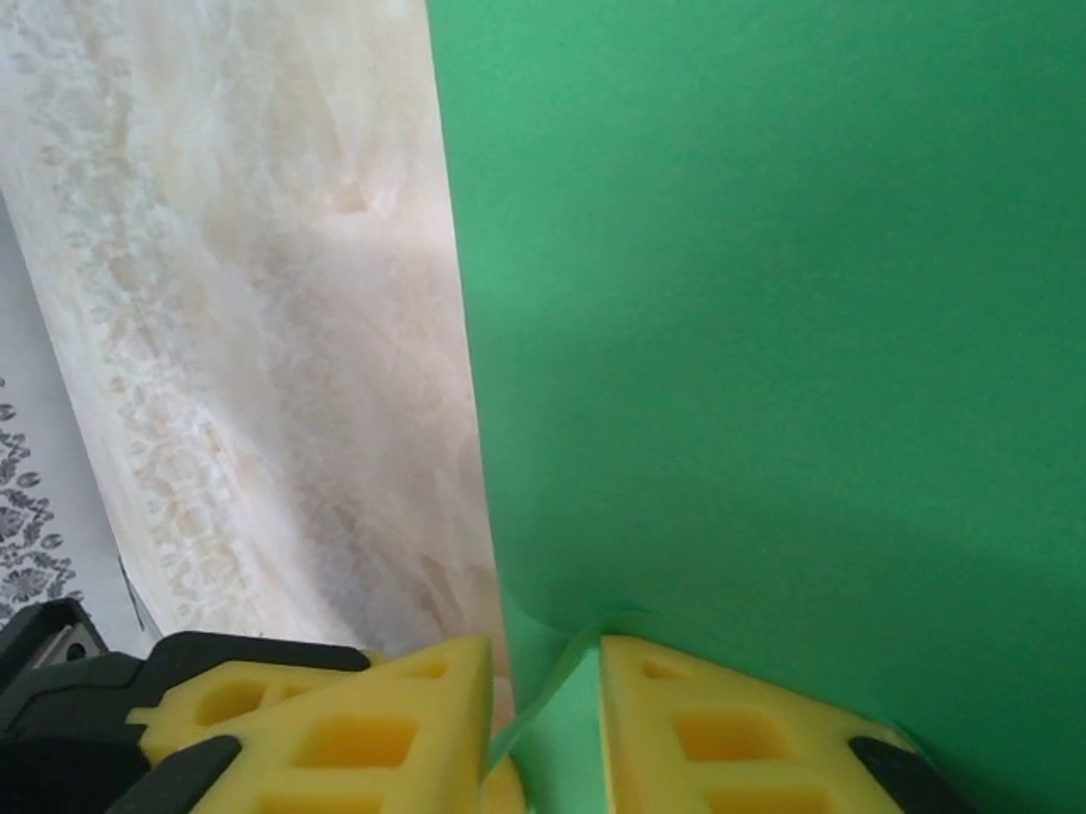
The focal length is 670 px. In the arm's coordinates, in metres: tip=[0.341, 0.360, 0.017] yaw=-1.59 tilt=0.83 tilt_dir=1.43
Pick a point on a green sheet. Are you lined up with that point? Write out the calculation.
Green sheet: pixel (771, 238)
Spot straight below the gripper: (553, 663)
Gap right in the image ≈ 0.026 m
Gap up in the image ≈ 0.060 m
Image right, in the arm's axes = (cos(yaw), sin(yaw)) = (cos(-1.59), sin(-1.59)) = (-0.019, -1.000)
Image up, in the arm's axes = (-sin(yaw), cos(yaw)) = (1.000, -0.019)
Move = gap right × image right + gap up × image up = 0.026 × (-0.019, -1.000) + 0.060 × (1.000, -0.019) = (0.060, -0.027) m
Goal = tip + move = (0.341, 0.360) + (0.060, -0.027) = (0.401, 0.333) m
Length of the move = √(0.060² + (-0.027)²) = 0.066 m
Lined up (within 0.02 m)? 0.066 ≥ 0.02, so no
